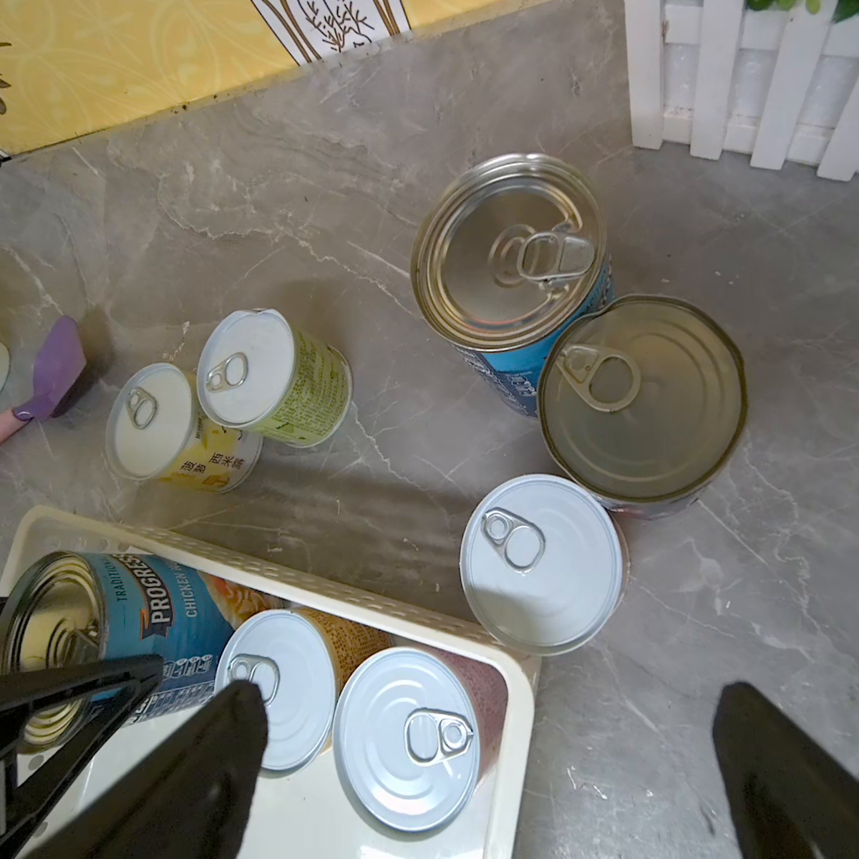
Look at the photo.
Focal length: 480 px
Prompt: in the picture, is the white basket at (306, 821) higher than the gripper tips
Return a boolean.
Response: False.

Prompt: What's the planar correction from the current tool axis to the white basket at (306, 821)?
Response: The alignment correction needed for the white basket at (306, 821) in the gripper's frame is 10.8 cm left and 24.1 cm down.

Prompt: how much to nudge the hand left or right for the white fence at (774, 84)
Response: 14.4 cm right to line up with the white fence at (774, 84).

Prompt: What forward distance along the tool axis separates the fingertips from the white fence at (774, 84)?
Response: 22.8 cm forward.

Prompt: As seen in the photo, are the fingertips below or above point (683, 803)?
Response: The fingertips appear above point (683, 803) in the photo.

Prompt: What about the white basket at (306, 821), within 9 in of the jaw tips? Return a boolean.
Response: False

